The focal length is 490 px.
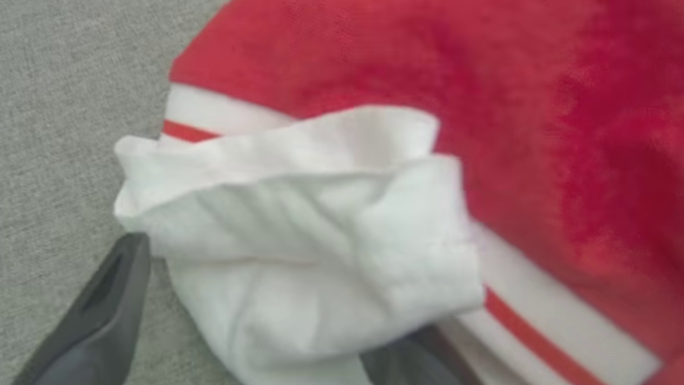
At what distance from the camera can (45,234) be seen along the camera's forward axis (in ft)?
0.412

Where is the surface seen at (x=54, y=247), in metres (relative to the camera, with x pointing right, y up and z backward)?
(-0.081, -0.016, -0.124)

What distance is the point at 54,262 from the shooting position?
121 mm

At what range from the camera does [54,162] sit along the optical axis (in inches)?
5.46

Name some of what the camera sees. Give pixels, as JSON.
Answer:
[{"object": "bunched white sleeve", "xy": [306, 270]}]

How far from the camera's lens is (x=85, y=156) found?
14.1 centimetres

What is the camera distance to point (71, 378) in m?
0.062

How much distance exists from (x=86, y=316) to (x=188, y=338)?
0.156 ft

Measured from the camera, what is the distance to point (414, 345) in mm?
79

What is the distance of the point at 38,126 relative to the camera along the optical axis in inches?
5.74

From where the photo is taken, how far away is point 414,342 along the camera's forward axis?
79mm

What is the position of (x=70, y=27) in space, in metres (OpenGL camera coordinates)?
(-0.104, 0.065, -0.173)
